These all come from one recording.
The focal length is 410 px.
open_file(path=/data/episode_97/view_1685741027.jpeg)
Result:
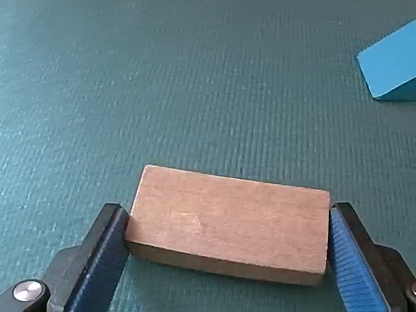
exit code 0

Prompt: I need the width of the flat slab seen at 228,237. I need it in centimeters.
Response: 2.9cm.

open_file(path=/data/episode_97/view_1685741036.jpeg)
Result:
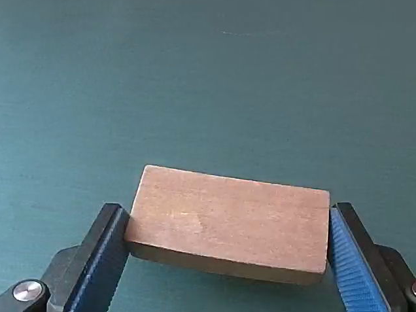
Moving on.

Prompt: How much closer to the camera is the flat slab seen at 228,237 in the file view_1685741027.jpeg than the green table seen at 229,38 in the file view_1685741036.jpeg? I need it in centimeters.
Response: 12.2cm.

